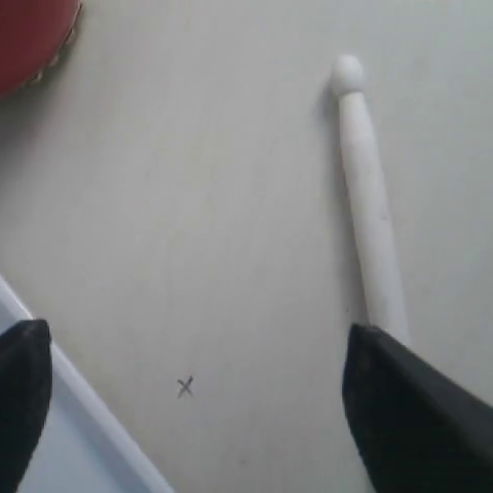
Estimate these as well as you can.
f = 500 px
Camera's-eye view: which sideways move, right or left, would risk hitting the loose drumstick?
right
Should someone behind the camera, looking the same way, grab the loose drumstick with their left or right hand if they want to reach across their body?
left
